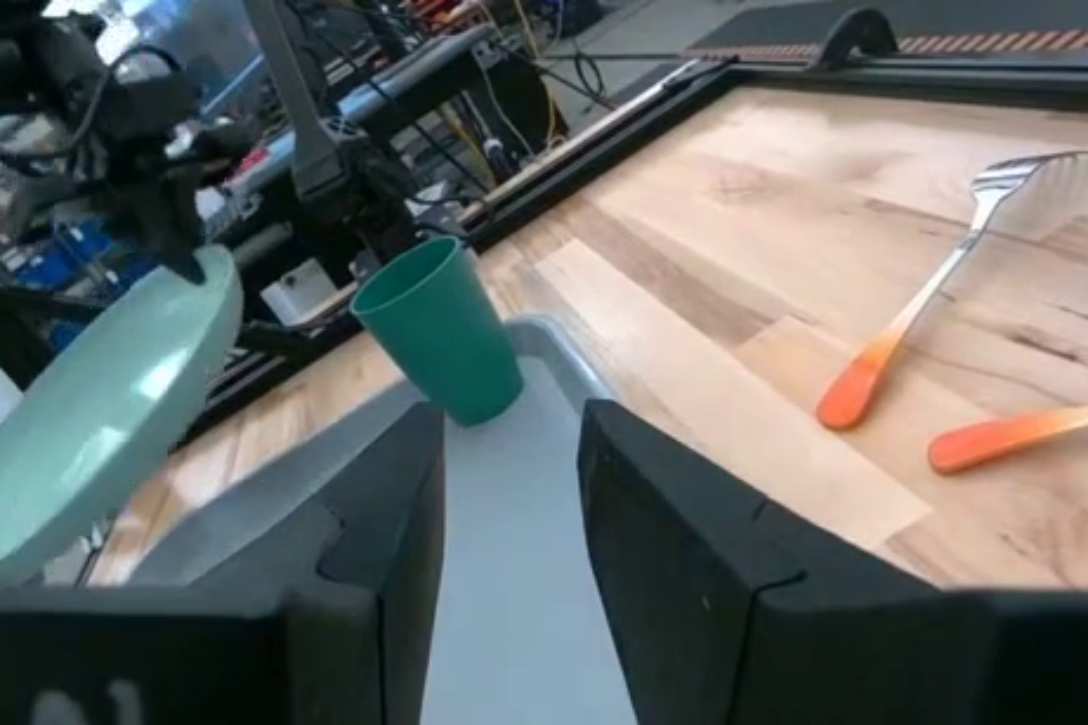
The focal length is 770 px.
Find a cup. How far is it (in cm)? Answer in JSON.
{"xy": [423, 308], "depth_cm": 45.2}
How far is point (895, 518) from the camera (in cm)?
27.5
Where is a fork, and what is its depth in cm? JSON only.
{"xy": [1001, 180], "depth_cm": 40.0}
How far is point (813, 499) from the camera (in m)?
0.302
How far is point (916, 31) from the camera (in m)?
3.237
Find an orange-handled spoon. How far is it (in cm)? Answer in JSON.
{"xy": [990, 440], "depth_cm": 27.2}
